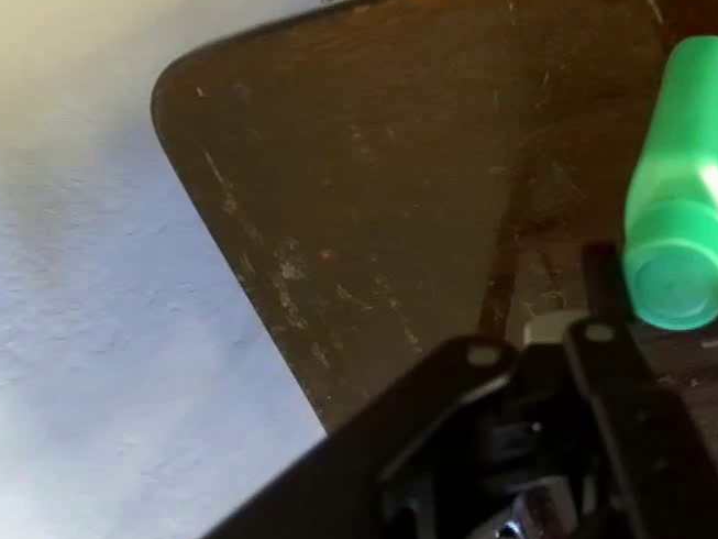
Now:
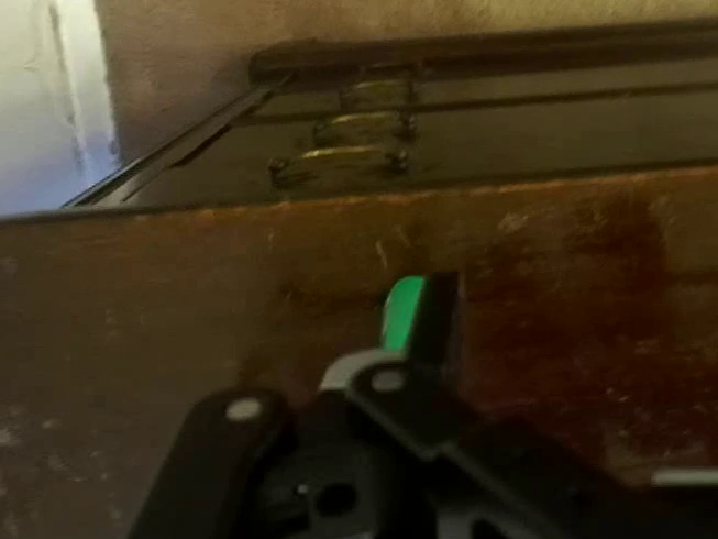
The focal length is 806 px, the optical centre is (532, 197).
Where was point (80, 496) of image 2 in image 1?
[375, 324]
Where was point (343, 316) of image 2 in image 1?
[617, 94]
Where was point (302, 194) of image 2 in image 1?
out of view
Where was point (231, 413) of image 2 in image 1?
on the gripper
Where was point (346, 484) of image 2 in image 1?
on the gripper
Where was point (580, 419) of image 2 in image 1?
out of view
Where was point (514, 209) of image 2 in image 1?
out of view
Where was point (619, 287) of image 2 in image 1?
out of view
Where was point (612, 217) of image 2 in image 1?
out of view
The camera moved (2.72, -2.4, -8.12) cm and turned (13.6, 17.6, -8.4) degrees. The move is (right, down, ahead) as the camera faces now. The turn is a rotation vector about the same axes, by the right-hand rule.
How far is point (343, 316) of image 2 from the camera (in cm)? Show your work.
In image 1: (617, 94)
Lens distortion: small
With the camera's turn undone = (617, 94) rotated by (-13.6, -17.6, 8.4) degrees = (367, 282)
Shift in y = 282 - 316 = -34 px
Pixels from centre = 282 - 197 = 85 px
Depth = (focal length * move down - pixels from centre * move ahead) / shift = (806 * (-2.4) - 85 * (-8.12)) / (-34) = (-1934.4 - (-690.2)) / (-34) = -1244.2 / (-34) = 36.6 cm
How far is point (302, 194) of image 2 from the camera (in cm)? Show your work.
In image 1: out of view, so can't triangulate
Estimated depth ~ 36.0 cm
